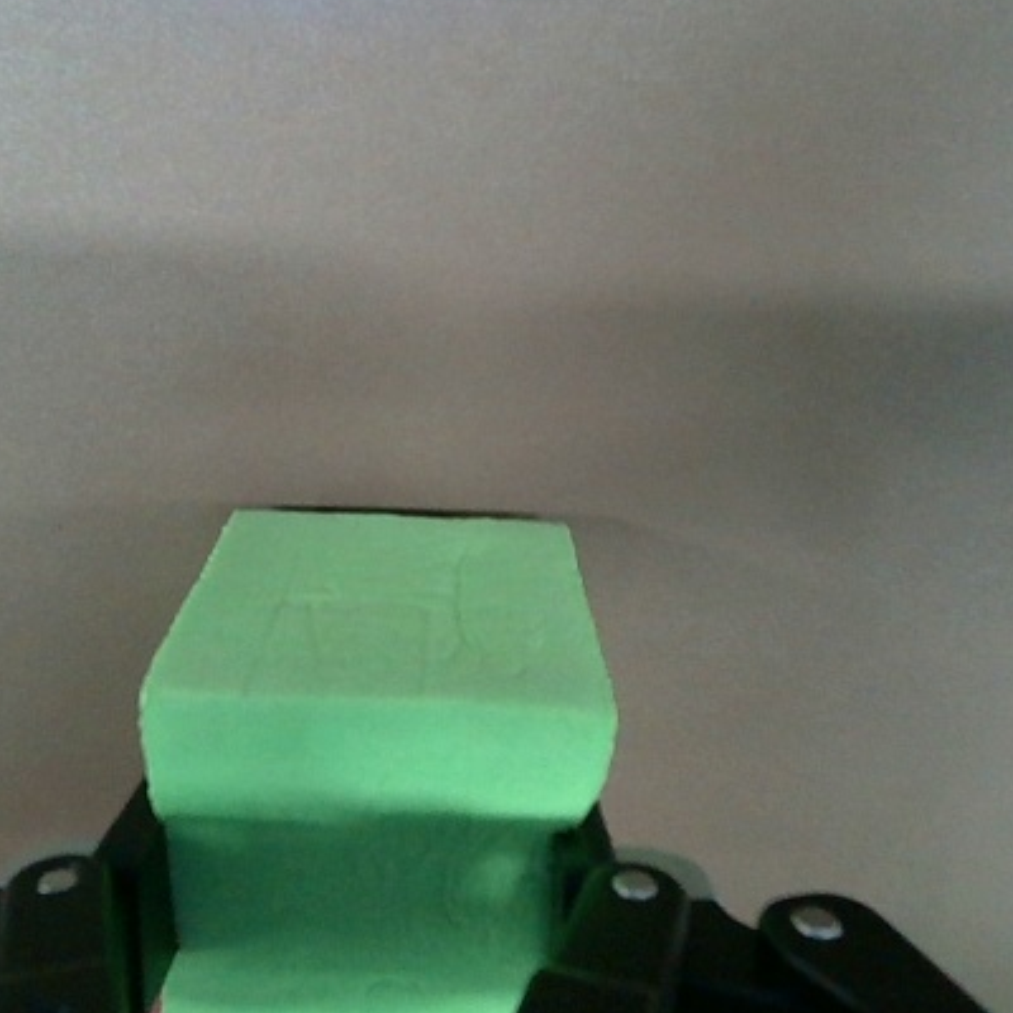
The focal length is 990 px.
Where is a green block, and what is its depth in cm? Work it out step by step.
Pixel: (378, 712)
Edge pixels: (150, 782), (604, 782)
Size in pixels = 604 − 150 = 454 px
Actual size ≈ 5.6 cm
Depth = focal length × actual size ÷ size in pixels = 990 × 5.6 ÷ 454 = 12.2 cm
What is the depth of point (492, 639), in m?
0.132
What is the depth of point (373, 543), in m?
0.160
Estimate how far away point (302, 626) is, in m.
0.133
